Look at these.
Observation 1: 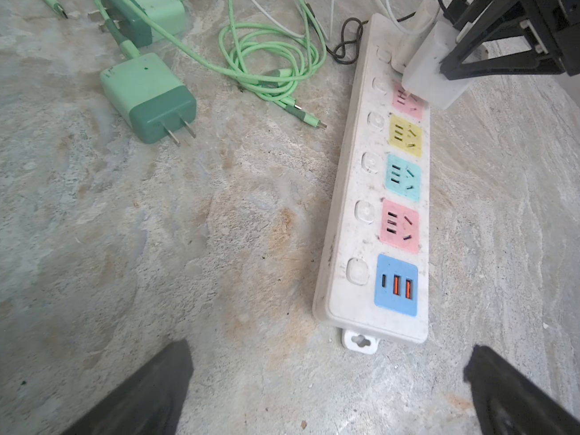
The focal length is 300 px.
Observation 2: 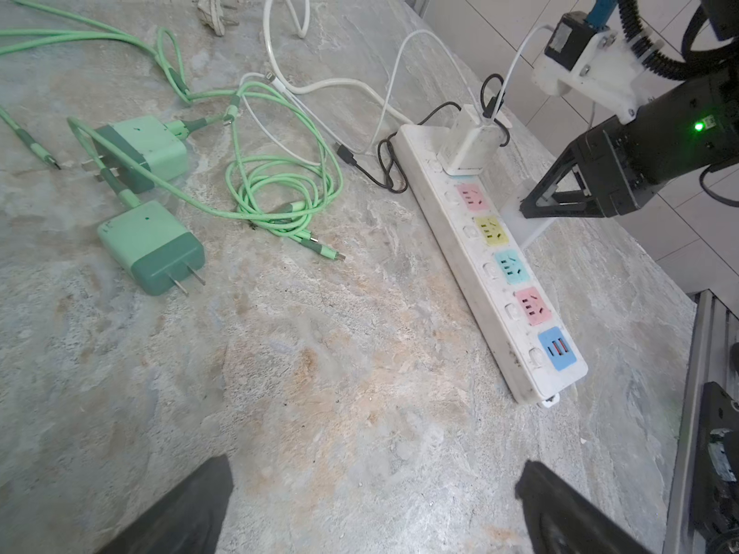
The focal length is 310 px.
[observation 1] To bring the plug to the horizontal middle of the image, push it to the right.
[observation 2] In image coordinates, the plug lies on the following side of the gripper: left.
